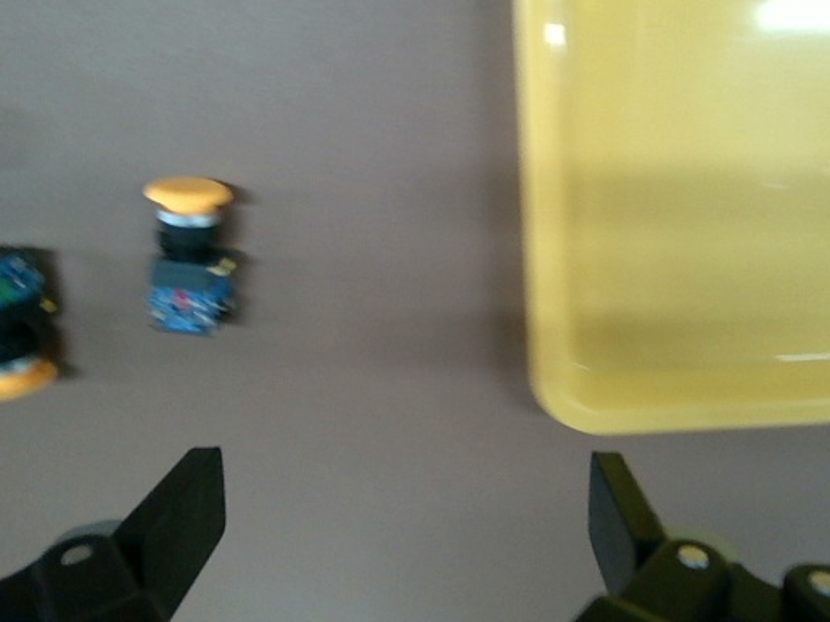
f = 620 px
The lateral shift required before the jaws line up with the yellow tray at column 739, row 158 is 16 cm right.
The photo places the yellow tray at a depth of 33 cm.
